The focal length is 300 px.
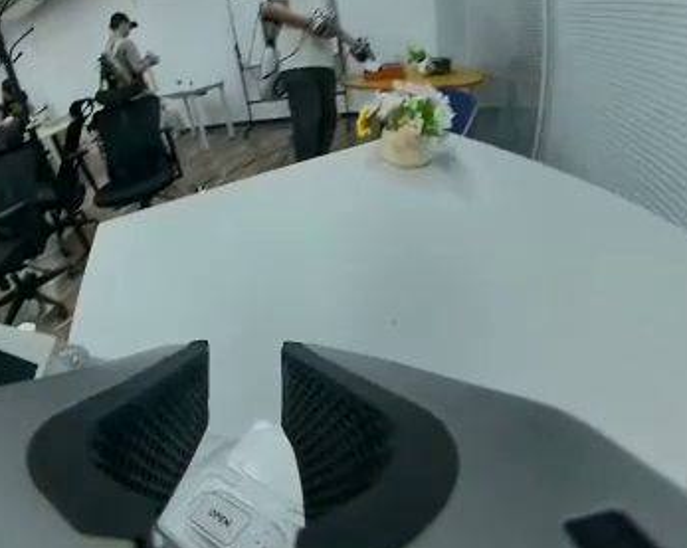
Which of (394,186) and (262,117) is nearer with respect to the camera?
(394,186)

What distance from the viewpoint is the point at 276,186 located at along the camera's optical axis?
655mm

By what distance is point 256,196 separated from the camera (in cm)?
62.7

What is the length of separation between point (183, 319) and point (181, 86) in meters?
4.022

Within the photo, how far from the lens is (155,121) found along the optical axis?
1.677m

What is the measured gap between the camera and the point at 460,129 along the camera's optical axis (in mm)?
1031

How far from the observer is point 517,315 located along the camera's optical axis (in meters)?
0.389

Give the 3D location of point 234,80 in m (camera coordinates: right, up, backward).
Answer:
(-1.356, 2.618, -3.309)

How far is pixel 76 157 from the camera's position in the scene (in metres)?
1.366

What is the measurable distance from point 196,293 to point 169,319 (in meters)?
0.057

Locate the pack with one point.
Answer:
(232, 525)

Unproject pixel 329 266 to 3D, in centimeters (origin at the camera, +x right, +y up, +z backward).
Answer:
(-2.0, 1.2, -46.1)

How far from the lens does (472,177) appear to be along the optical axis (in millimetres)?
660

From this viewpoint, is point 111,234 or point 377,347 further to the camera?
point 111,234

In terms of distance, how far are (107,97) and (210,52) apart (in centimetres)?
237.7

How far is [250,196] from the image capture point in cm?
62.8

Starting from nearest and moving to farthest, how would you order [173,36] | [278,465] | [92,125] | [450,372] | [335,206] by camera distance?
1. [278,465]
2. [450,372]
3. [335,206]
4. [92,125]
5. [173,36]

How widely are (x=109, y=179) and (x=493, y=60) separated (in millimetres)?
2857
